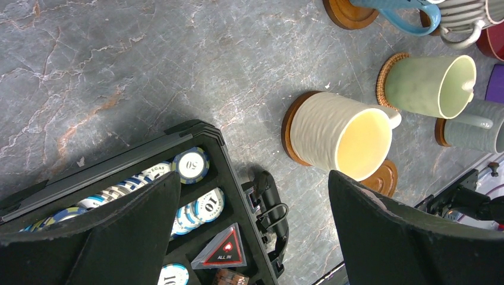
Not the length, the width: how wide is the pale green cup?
About 3.3 inches.
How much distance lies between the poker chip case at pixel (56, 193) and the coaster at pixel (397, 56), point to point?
Straight line: 18.8 inches.
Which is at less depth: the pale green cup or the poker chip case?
The poker chip case is nearer.
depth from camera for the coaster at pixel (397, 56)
16.3 inches from the camera.
